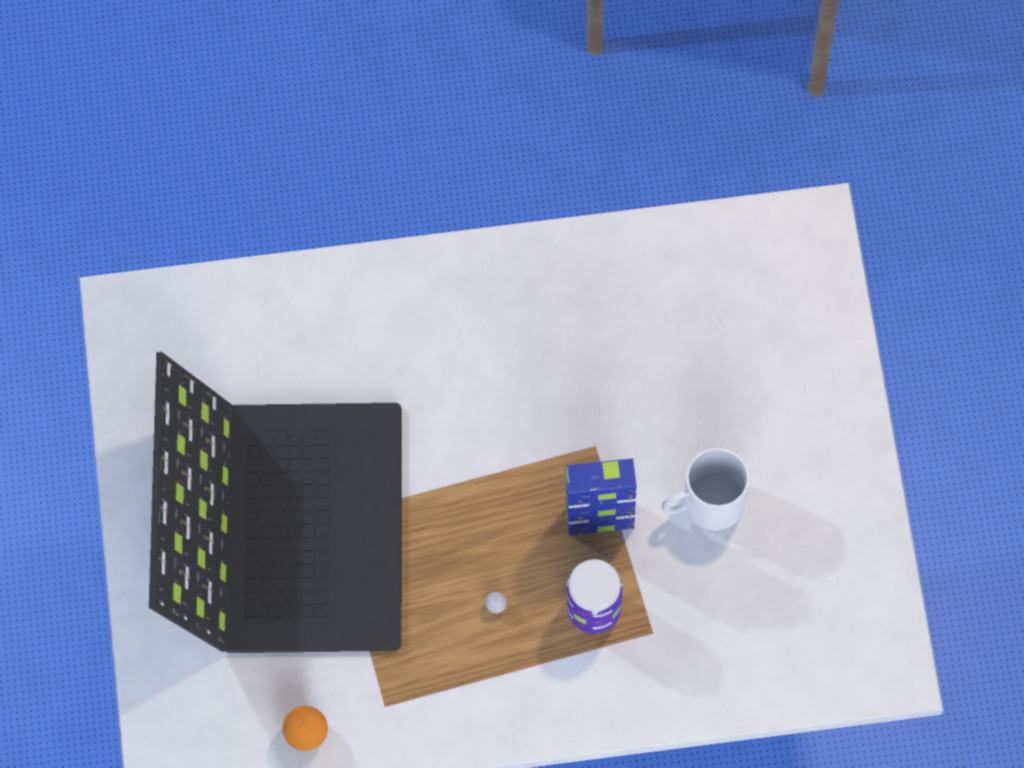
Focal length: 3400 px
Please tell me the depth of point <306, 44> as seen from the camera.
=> Its depth is about 5.76 meters.
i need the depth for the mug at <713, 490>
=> 4.65 meters.
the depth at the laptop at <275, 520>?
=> Estimated at 4.63 meters.
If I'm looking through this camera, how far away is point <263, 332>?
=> Around 4.75 meters.
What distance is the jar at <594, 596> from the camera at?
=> It's about 4.48 meters away.
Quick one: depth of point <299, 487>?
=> I'd say 4.65 meters.
